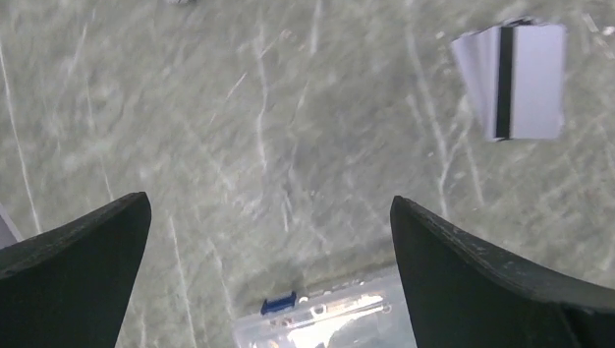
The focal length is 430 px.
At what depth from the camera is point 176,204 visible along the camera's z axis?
0.365 meters

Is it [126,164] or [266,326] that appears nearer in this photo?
[266,326]

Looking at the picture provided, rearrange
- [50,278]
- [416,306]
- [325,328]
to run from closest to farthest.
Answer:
[50,278] → [416,306] → [325,328]

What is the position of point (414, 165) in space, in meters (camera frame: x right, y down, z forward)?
(0.087, -0.007, 0.353)

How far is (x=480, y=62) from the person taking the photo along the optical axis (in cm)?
33.1

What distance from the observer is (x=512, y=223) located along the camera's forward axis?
35.5cm

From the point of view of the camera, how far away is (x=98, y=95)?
356 millimetres

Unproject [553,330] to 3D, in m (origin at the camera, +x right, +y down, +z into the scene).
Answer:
(0.035, 0.022, 0.063)

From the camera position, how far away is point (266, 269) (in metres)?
0.369

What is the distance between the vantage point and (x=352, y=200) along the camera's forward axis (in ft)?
1.175

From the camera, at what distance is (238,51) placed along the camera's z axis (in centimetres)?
34.7

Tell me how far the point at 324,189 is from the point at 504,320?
28.3 centimetres

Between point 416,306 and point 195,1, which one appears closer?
point 416,306

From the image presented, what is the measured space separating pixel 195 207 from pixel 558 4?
337mm

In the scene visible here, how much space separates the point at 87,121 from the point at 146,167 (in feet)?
0.218

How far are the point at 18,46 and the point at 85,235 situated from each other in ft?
1.138

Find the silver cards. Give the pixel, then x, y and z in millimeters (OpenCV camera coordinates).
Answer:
(519,78), at (162, -74, 329)

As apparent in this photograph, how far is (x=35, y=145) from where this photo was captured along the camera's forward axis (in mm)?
364
